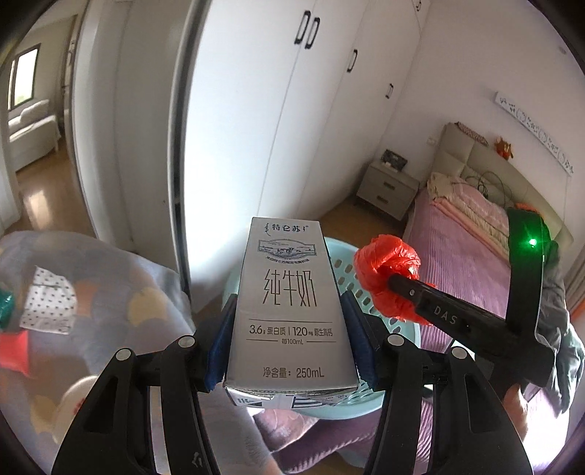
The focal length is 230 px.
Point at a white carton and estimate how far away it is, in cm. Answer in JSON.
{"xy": [291, 347], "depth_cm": 8.5}
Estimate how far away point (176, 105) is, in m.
0.361
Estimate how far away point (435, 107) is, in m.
1.481
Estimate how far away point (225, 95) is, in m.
0.410
